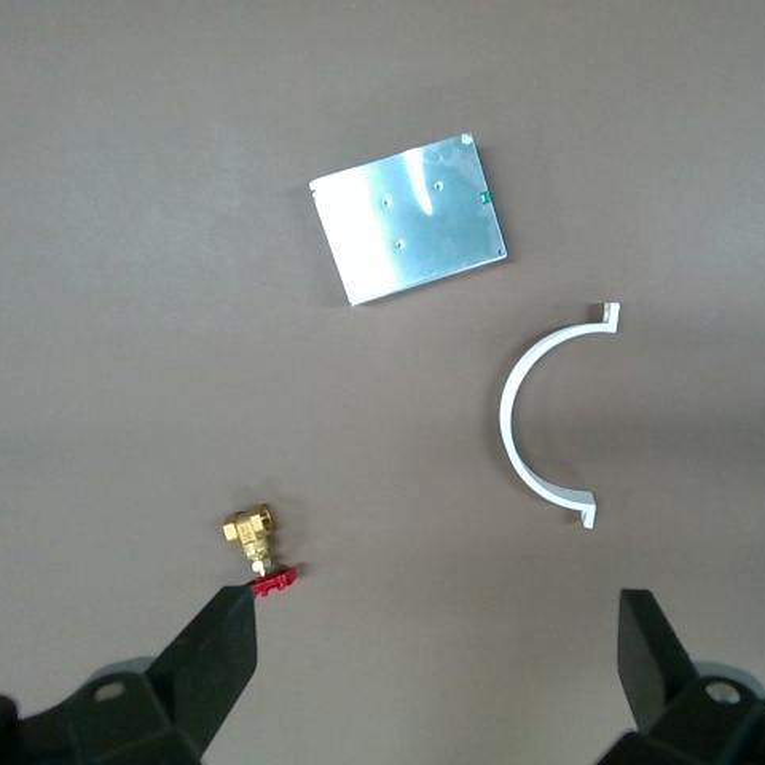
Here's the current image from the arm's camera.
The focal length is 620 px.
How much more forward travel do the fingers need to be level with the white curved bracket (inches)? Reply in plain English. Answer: For the fingertips to be even with the white curved bracket, the arm must advance 14.8 inches.
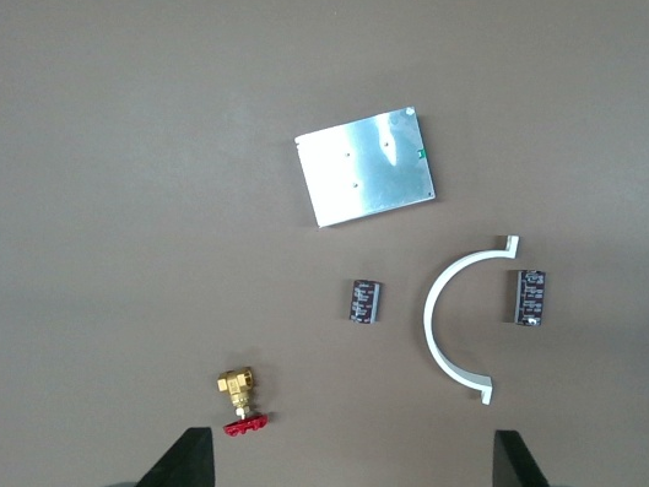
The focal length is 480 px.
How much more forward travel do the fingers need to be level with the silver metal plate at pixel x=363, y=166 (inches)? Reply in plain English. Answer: For the fingertips to be even with the silver metal plate, the arm must advance 14.0 inches.
